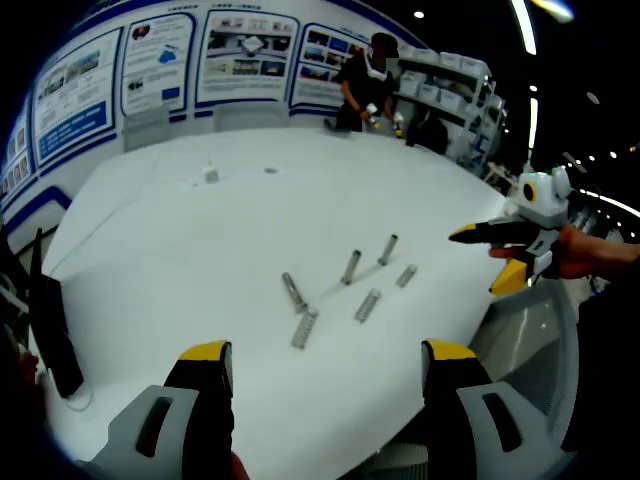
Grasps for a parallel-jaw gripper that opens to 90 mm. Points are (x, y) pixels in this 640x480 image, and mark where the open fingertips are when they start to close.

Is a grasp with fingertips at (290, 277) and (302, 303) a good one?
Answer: No

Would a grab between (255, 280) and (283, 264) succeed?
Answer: No

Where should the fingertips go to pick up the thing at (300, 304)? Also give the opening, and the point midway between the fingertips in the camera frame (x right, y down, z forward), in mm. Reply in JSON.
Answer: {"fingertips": [[279, 295], [302, 286]], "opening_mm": 33, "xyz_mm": [-42, 60, 273]}

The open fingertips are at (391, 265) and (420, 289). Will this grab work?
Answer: No

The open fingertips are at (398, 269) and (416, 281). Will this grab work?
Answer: Yes

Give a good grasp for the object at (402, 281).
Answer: [[398, 269], [415, 283]]

